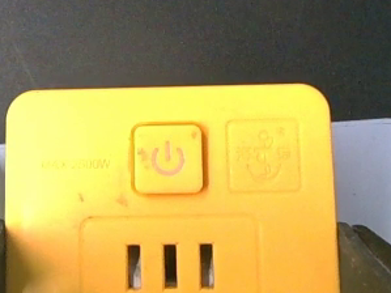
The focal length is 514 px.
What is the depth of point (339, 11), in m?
0.18
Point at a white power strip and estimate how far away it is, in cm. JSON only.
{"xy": [383, 179], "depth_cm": 14.9}
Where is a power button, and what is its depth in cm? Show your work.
Position in the image: (169, 157)
Opposite edges: (168, 124), (168, 194)
Size in pixels = 194 - 124 = 70 px
Actual size ≈ 1.2 cm
Depth = focal length * actual size / size in pixels = 514 * 1.2 / 70 = 8.8 cm
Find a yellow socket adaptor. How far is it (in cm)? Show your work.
Position in the image: (169, 194)
Opposite edges: (8, 236), (336, 236)
Size in pixels = 336 - 8 = 328 px
Actual size ≈ 5.8 cm
Depth = focal length * actual size / size in pixels = 514 * 5.8 / 328 = 9.1 cm
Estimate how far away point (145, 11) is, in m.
0.19
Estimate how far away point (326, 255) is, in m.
0.09
